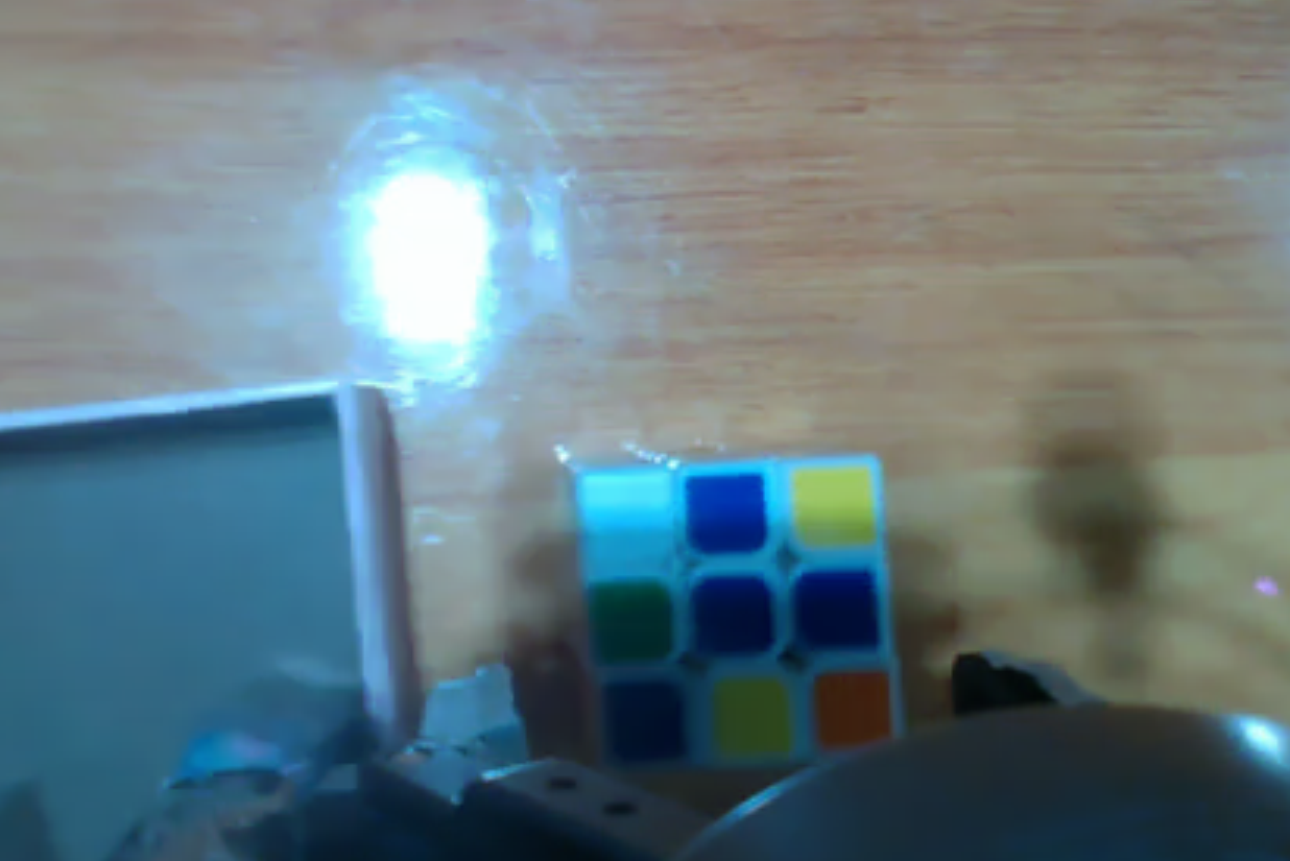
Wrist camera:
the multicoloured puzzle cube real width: 5.4 cm
